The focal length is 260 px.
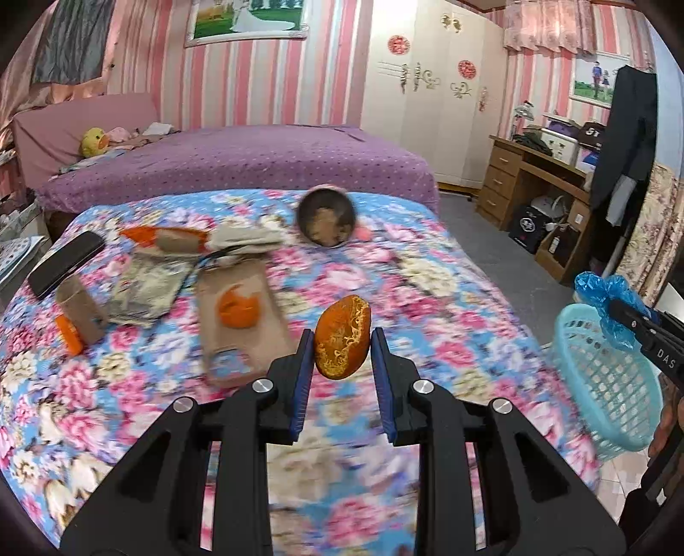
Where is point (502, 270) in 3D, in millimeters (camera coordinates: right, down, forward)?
(934, -11, 1335)

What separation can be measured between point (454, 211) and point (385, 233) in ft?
6.441

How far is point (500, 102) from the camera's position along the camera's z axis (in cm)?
203.3

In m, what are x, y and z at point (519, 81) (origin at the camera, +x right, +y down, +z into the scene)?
(1.862, -2.002, 1.737)

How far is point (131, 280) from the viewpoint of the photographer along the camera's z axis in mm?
219

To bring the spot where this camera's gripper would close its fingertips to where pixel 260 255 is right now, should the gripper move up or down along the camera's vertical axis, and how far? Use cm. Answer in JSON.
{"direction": "up", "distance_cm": 5.5}

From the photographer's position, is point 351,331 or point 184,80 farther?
point 184,80

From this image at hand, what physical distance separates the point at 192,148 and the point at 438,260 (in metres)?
1.276

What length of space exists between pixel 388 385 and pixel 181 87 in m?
3.229

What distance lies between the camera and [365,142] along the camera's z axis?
1260 mm

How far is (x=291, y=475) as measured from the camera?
0.384ft

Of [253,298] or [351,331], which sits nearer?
[351,331]

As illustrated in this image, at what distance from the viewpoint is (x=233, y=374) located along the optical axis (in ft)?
0.552

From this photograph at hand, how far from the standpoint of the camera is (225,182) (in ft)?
2.883

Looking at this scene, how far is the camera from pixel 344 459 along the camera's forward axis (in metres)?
0.130

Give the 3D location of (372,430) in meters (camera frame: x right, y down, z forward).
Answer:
(0.020, 0.102, 0.150)

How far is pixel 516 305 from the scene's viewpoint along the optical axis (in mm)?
1077

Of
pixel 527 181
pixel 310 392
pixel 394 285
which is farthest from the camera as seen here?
pixel 527 181

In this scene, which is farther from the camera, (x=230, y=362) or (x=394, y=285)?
(x=394, y=285)

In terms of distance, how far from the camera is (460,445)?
4.8 centimetres

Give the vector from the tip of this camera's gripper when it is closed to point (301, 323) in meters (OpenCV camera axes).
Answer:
(-0.034, 0.009, 0.090)

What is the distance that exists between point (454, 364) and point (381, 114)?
93.14 inches

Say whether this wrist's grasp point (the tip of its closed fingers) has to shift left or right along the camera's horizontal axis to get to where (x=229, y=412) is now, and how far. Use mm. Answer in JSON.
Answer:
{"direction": "left", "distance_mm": 31}

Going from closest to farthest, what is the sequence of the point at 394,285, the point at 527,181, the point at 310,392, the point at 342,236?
the point at 310,392
the point at 394,285
the point at 342,236
the point at 527,181

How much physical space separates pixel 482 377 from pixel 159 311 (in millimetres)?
289

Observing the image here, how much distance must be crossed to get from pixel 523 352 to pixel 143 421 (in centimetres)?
32.3

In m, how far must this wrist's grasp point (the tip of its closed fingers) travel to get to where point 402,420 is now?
0.069
